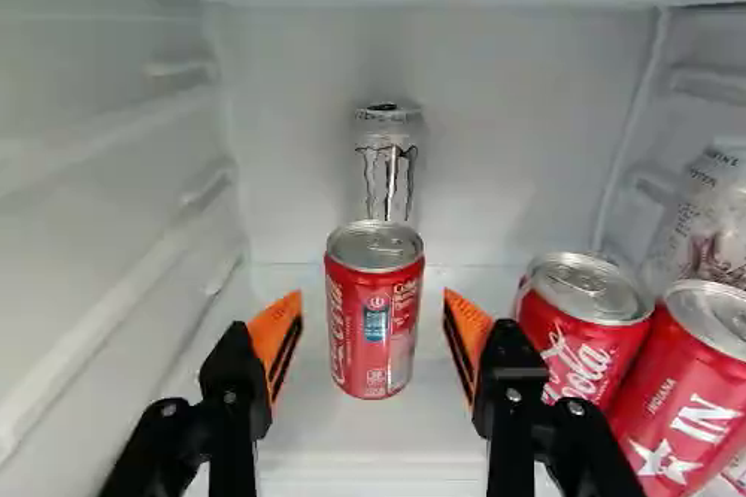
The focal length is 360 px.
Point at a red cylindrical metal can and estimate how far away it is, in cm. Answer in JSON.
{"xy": [373, 257], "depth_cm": 18.8}
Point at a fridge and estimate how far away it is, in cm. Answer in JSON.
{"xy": [127, 58], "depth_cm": 19.5}
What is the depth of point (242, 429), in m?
0.11
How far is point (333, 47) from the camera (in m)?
0.29
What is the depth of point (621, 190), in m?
0.34
